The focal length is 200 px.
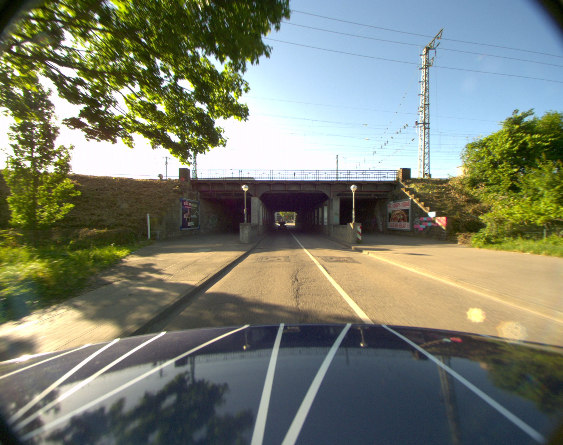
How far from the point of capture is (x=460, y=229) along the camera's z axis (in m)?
13.3

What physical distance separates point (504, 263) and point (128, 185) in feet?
78.2

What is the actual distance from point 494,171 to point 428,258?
13.3 m

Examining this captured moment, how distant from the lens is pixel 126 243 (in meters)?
11.2

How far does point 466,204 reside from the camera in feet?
49.5

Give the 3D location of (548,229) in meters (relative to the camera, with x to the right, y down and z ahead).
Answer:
(14.93, 0.30, 11.12)

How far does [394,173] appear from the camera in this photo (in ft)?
66.2

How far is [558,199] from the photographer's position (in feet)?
29.0

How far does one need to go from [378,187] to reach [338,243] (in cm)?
934

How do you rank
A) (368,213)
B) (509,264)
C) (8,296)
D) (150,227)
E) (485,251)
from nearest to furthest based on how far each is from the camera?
(8,296), (509,264), (485,251), (150,227), (368,213)

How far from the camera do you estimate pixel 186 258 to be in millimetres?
8523

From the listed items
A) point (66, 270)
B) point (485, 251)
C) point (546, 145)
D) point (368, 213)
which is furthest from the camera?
point (368, 213)

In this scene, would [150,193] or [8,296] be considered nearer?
[8,296]

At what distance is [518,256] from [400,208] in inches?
430

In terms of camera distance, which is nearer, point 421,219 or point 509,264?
point 509,264

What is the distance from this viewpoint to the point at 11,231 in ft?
35.5

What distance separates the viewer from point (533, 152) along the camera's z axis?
549 inches

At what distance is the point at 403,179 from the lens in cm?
1960

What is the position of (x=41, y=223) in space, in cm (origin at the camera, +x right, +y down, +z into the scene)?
(-1161, -6, 952)

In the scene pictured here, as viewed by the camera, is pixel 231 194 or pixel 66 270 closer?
pixel 66 270

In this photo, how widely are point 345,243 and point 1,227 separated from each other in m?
20.6

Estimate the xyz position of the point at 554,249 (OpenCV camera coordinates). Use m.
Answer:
(11.06, 1.00, 8.03)

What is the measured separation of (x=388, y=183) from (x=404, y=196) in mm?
2611
